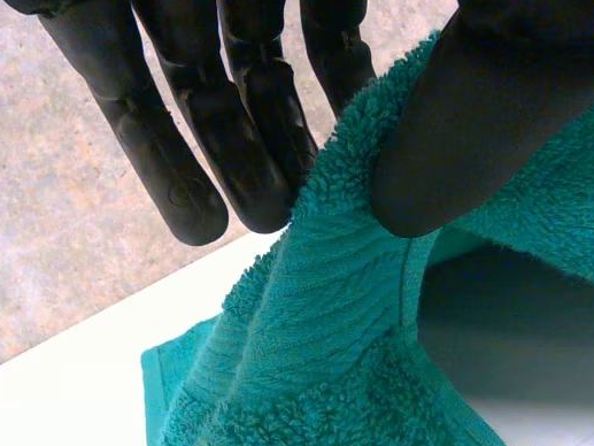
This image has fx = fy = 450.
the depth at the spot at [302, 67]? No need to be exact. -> 66 centimetres
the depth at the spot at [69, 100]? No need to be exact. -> 58 centimetres
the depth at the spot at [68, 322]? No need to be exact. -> 61 centimetres
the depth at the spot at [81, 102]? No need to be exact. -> 58 centimetres
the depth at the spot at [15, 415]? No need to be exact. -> 42 centimetres
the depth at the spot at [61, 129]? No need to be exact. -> 58 centimetres
